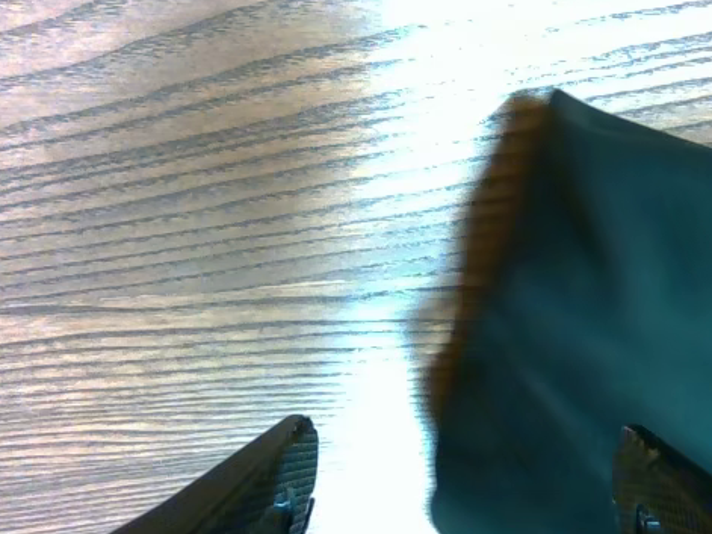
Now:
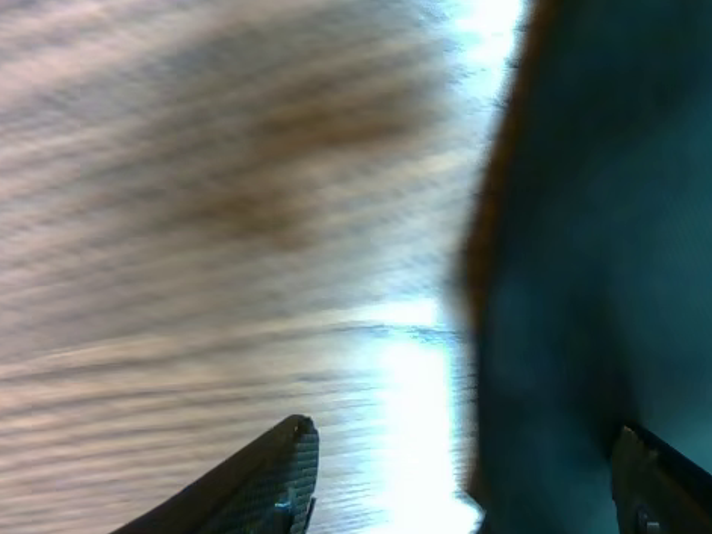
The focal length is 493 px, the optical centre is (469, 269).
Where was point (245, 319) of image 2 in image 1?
[400, 272]
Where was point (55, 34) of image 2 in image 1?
[324, 71]
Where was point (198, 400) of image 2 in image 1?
[354, 328]
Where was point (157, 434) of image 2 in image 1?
[319, 352]
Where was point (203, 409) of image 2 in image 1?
[355, 335]
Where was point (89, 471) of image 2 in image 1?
[265, 375]
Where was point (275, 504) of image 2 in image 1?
on the gripper
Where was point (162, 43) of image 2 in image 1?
[390, 82]
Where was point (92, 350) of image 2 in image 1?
[291, 285]
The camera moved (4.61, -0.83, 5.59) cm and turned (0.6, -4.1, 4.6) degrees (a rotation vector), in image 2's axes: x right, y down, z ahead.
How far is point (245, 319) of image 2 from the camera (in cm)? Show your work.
Same point in image 1: (400, 272)
Lens distortion: small
Without the rotation = (400, 272) rotated by (-0.6, 4.1, -4.6) degrees = (436, 281)
Parallax in x = 436 - 245 = 191 px
Pixels from centre = 436 - 469 = -33 px
Depth = (focal length * move right - pixels from centre * move ahead) / parallax = (493 * 4.61 - (-33) * 5.59) / 191 = (2272.73 - (-184.47)) / 191 = 2457.2 / 191 = 12.9 cm
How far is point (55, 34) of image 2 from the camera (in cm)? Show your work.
Same point in image 1: (324, 71)
Lens distortion: small
Without the rotation = (324, 71) rotated by (-0.6, 4.1, -4.6) degrees = (347, 91)
Parallax in x = 347 - 55 = 292 px
Pixels from centre = 347 - 469 = -122 px
Depth = (focal length * move right - pixels from centre * move ahead) / parallax = (493 * 4.61 - (-122) * 5.59) / 292 = (2272.73 - (-681.98)) / 292 = 2954.71 / 292 = 10.1 cm
